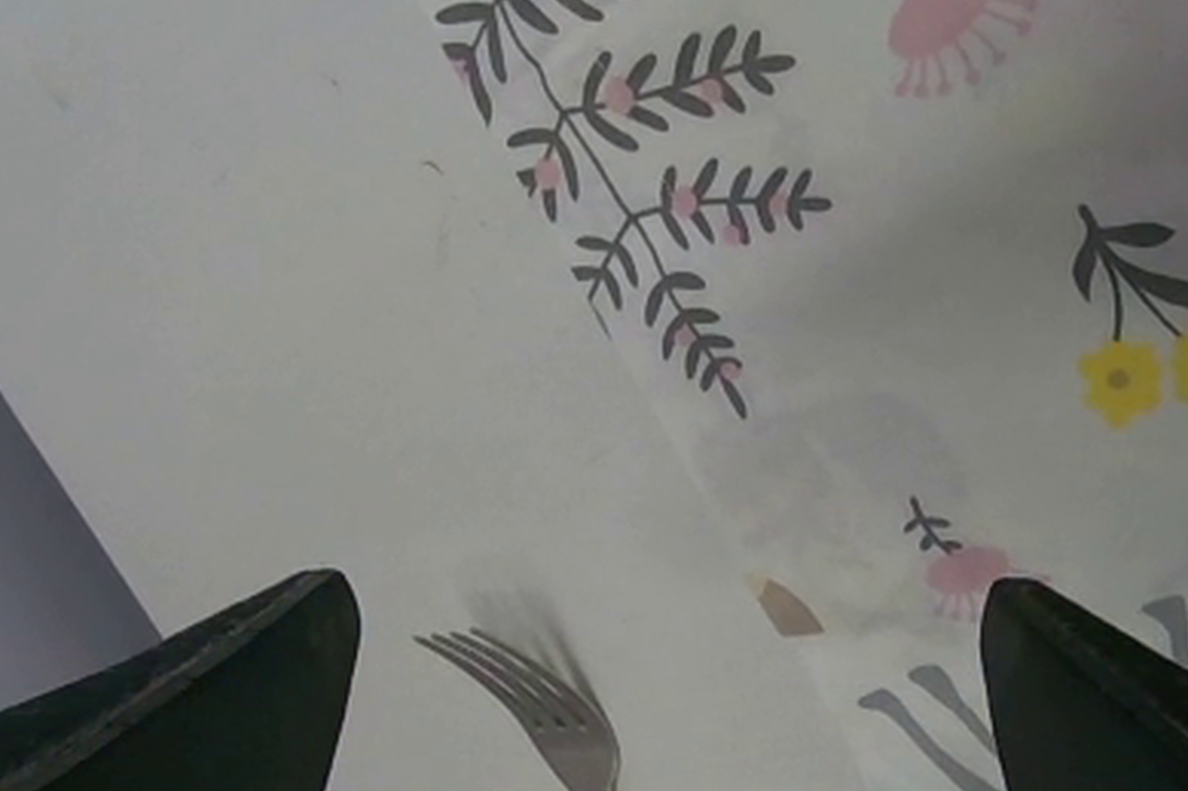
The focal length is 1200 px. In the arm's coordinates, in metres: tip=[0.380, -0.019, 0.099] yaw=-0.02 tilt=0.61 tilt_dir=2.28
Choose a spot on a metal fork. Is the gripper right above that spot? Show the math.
Metal fork: at (563, 722)
Going straight down, the gripper lands at: (875, 377)
Gap right in the image ≈ -0.078 m
Gap up in the image ≈ -0.109 m
Image right, in the arm's axes = (cos(yaw), sin(yaw)) = (cos(-0.02), sin(-0.02)) = (1.000, -0.020)
Image up, in the arm's axes = (-sin(yaw), cos(yaw)) = (0.020, 1.000)
Move = gap right × image right + gap up × image up = -0.078 × (1.000, -0.020) + (-0.109) × (0.020, 1.000) = (-0.080, -0.107) m
Target = tip + move = (0.380, -0.019) + (-0.080, -0.107) = (0.300, -0.126) m
Distance to move = √((-0.080)² + (-0.107)²) = 0.134 m
Lined up (within 0.02 m)? 0.134 ≥ 0.02, so no
